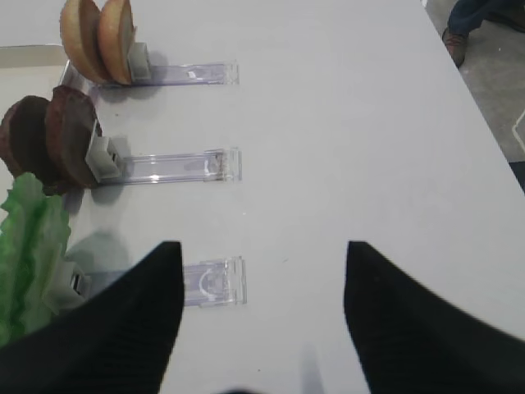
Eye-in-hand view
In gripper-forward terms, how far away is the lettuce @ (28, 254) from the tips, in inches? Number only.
3.9
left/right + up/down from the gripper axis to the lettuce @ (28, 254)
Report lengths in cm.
left by 13.6; down by 5.6
